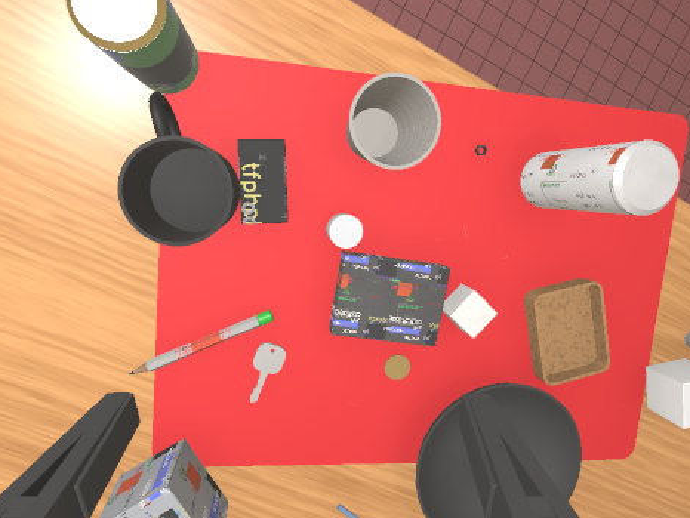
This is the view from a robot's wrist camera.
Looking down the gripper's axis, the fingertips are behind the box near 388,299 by 0.292 m.
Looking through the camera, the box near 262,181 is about 0.382 m away.
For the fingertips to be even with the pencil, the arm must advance 0.267 m.
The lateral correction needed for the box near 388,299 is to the right.
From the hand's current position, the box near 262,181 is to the left.
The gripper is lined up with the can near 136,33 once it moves 0.108 m to the left and 0.069 m up.
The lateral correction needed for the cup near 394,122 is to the right.
